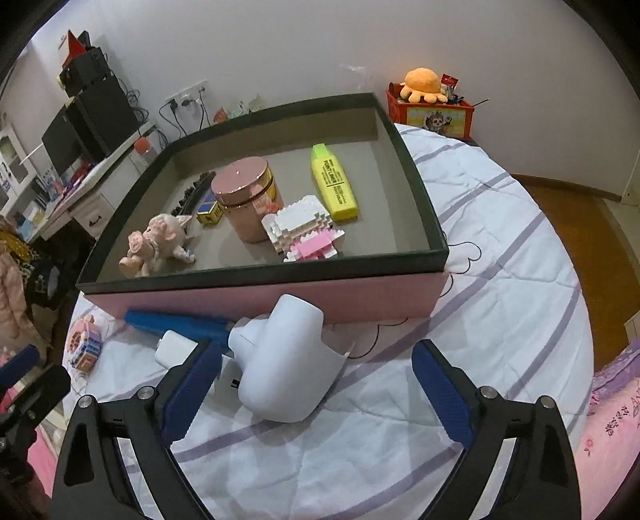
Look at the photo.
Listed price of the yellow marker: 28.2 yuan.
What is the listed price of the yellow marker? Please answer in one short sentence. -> The listed price of the yellow marker is 28.2 yuan.
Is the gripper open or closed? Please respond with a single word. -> Open
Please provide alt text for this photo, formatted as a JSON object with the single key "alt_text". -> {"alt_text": "A box of small items on a table covered with a striped white cloth, seen from a camera behind a robotic gripper."}
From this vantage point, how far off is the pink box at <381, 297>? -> 11.8 cm
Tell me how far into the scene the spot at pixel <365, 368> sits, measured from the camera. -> 12.7 cm
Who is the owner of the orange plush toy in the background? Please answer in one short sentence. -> The photo does not indicate who owns the orange plush toy.
